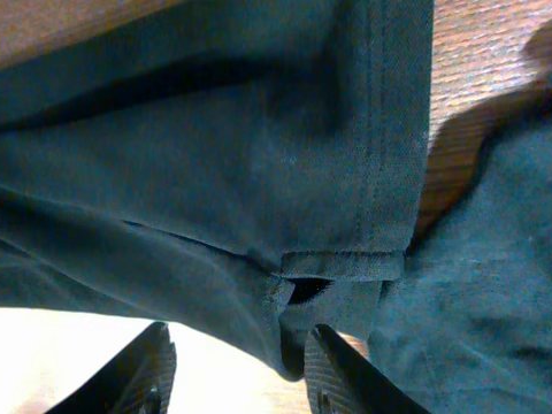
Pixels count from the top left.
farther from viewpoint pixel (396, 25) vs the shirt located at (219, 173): the shirt located at (219, 173)
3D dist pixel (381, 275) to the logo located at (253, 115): no logo visible
